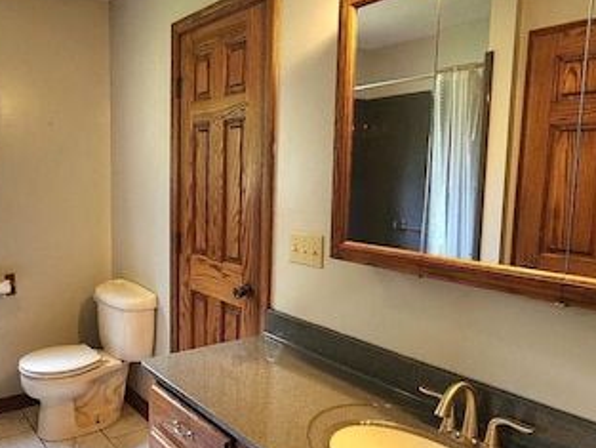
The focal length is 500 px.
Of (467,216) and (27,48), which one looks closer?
(467,216)

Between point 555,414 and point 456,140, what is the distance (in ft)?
2.15

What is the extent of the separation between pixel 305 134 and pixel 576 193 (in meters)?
0.81

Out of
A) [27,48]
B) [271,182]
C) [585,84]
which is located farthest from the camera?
[27,48]

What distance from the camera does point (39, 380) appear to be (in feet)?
7.31

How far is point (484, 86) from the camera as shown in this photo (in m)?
1.31

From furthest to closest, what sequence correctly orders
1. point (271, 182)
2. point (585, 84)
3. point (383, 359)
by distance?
point (271, 182), point (383, 359), point (585, 84)

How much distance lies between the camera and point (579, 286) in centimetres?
115

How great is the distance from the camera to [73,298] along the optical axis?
9.10ft

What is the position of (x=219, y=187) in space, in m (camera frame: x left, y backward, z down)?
(0.34, -2.10, -0.15)

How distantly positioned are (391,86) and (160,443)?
4.14ft

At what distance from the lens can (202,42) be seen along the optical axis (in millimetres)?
2149

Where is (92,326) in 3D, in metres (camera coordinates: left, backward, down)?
(1.26, -2.88, 0.64)

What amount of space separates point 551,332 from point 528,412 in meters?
0.19

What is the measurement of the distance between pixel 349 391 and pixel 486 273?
0.51 meters

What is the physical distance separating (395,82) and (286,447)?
992 mm

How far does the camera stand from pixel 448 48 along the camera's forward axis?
138 centimetres

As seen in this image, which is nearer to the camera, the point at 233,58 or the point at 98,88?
the point at 233,58

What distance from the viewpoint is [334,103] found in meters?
1.64

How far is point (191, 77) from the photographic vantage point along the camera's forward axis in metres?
2.21

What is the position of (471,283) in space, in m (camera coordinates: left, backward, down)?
(-0.39, -1.31, 0.14)

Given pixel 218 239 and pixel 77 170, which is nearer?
pixel 218 239

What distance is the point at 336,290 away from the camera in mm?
1687
